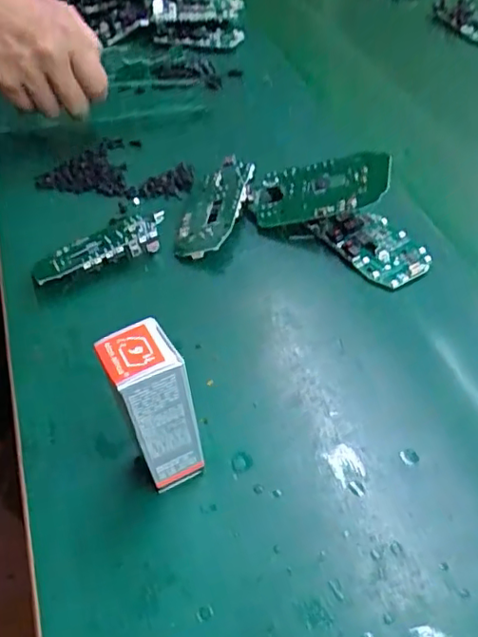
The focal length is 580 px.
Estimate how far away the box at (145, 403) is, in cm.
26.8
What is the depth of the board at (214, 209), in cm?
41.8
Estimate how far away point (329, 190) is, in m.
0.389
